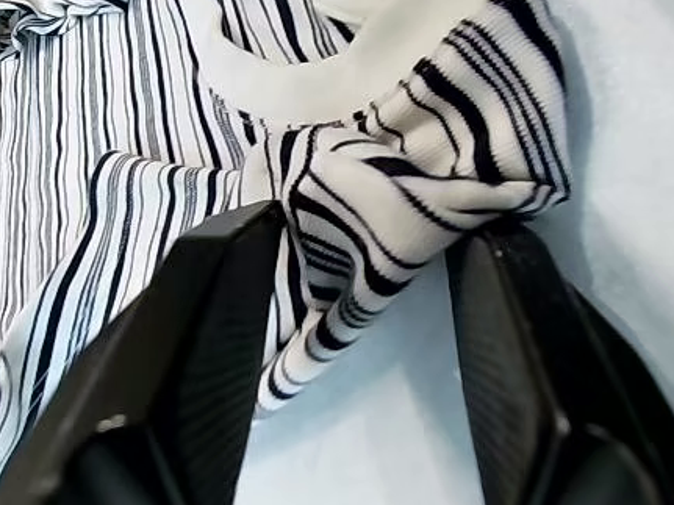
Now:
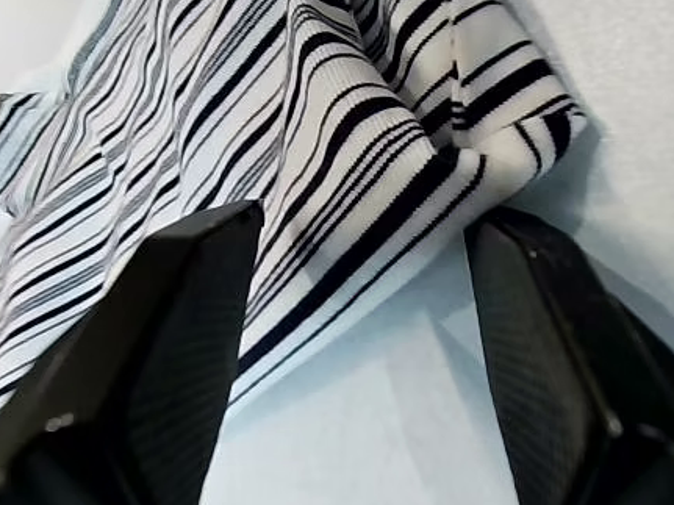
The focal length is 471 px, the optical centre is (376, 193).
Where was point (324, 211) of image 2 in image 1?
moved
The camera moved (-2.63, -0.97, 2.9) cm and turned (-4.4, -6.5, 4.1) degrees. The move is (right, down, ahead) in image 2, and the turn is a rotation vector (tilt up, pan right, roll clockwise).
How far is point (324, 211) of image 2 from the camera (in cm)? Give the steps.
Same point in image 1: it moved, so can't triangulate
Depth by eye ≈ 10.3 cm
